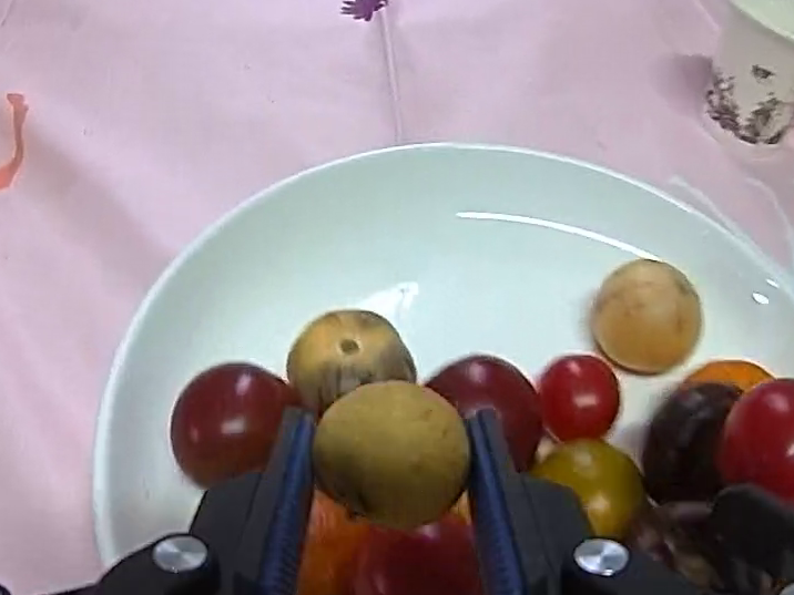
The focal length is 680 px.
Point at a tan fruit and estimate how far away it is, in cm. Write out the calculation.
Location: (389, 448)
Opposite edges: (379, 523), (403, 381)
Size in the image = sqrt((403 - 379)**2 + (523 - 381)**2) = 144 px
True size ~ 2.4 cm
Depth = focal length * true size / size in the image = 680 * 2.4 / 144 = 11.3 cm
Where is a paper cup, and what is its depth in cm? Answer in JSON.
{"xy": [777, 42], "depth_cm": 28.8}
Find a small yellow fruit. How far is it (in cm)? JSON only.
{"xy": [340, 352], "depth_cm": 19.7}
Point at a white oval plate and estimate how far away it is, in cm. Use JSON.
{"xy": [476, 247], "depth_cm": 26.2}
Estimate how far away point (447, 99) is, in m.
0.335
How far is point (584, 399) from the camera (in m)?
0.200
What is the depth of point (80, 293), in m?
0.242
